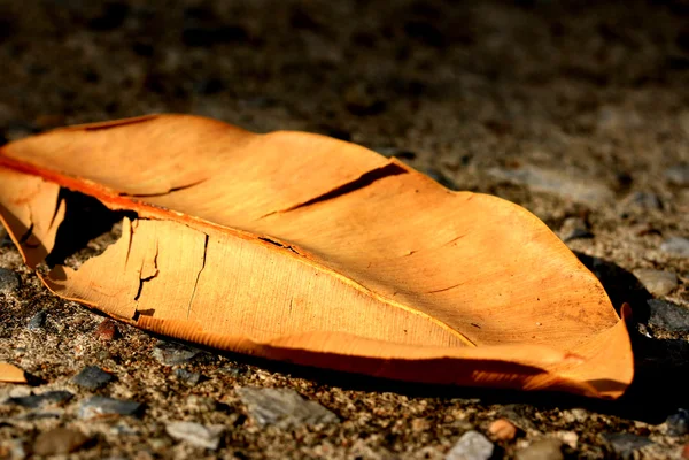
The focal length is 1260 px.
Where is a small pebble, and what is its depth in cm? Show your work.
Location: (557, 184)
Endpoints: (490, 169), (613, 197)
Size in the image = sqrt((613 - 490)**2 + (197 - 169)**2) = 126 px
Real size ~ 2.5 cm
Distance = focal length * real size / size in the image = 1260 * 2.5 / 126 = 25.0 cm
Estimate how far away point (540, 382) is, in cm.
17.2
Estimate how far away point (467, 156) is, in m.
0.26
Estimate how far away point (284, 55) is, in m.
0.31
